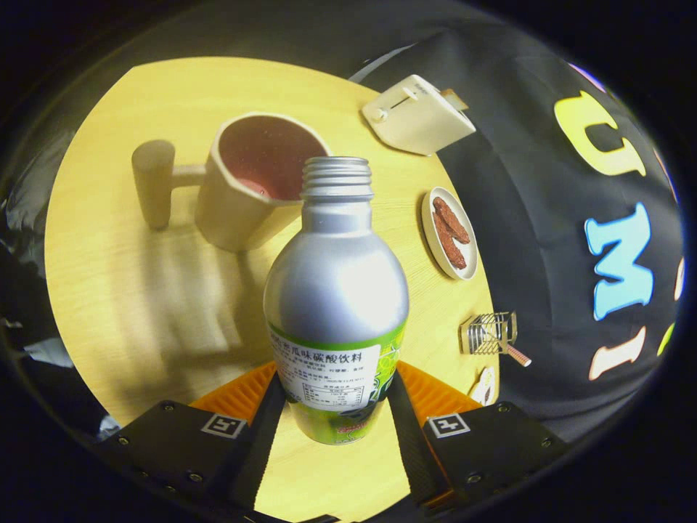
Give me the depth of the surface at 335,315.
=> 0.079 m
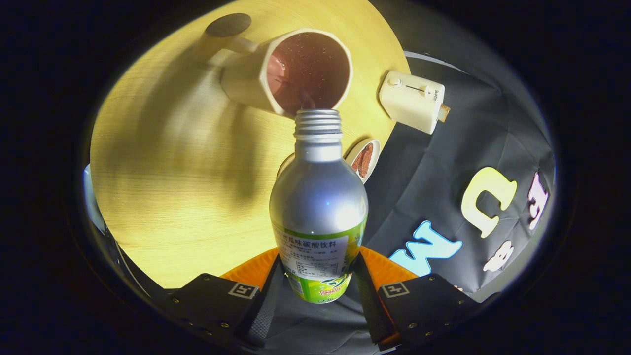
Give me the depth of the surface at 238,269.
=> 0.091 m
